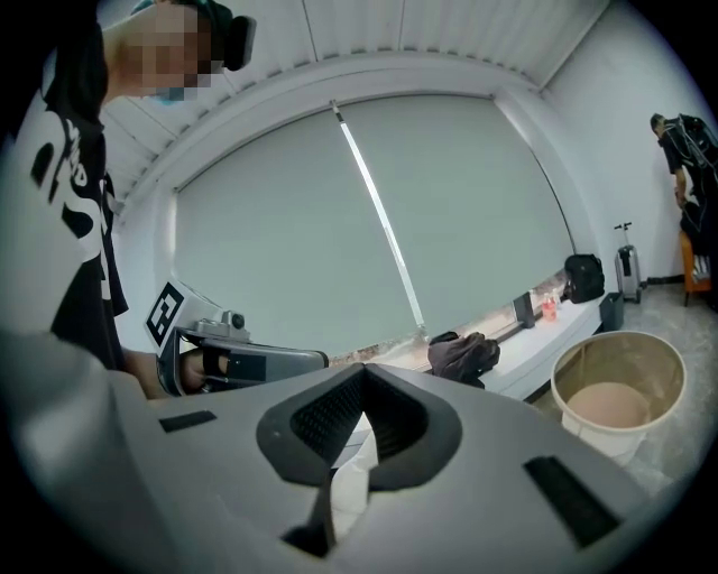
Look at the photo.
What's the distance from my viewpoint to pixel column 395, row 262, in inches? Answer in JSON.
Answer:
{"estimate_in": 36.8}
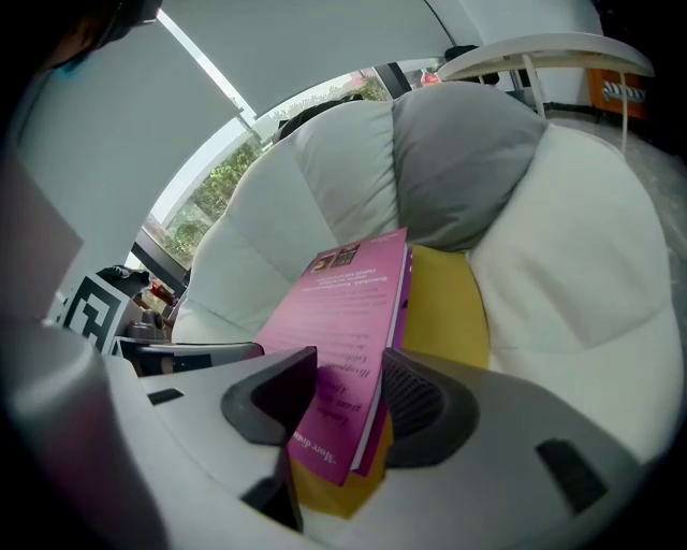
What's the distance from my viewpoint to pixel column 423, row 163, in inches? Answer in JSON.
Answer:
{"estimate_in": 7.4}
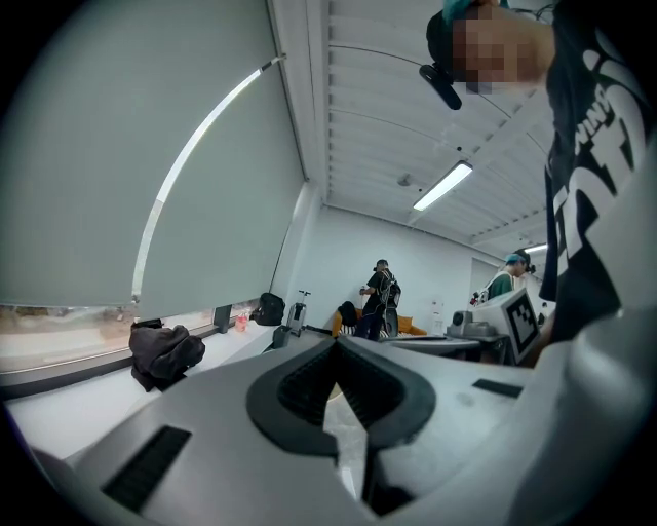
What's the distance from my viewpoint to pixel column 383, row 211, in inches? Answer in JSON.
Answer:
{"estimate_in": 127.5}
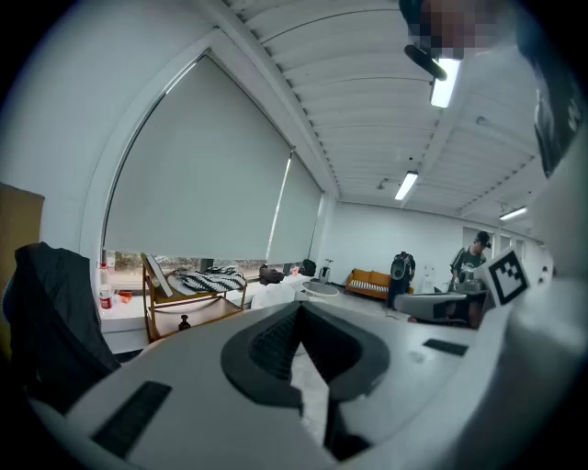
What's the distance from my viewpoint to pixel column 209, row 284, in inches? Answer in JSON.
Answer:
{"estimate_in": 28.0}
